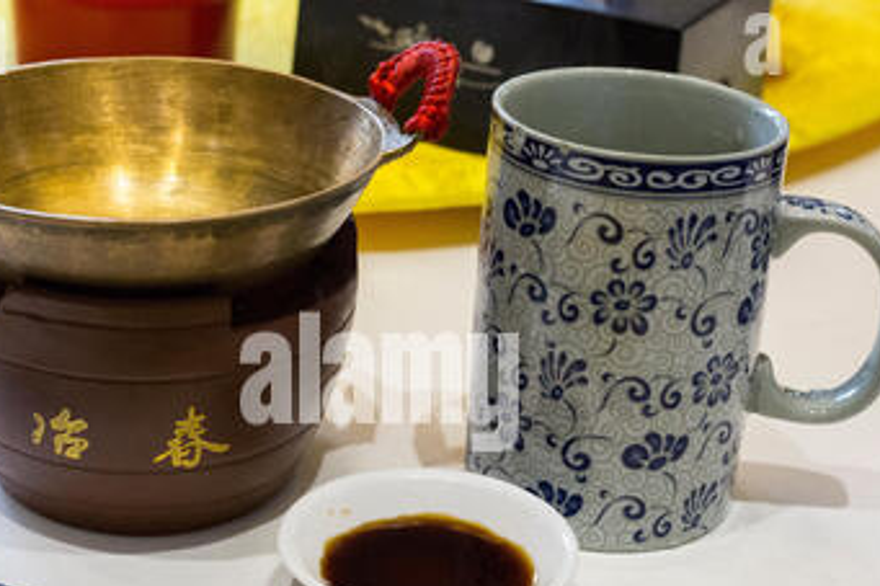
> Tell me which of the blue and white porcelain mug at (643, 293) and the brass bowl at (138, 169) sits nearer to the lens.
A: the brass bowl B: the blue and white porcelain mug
B
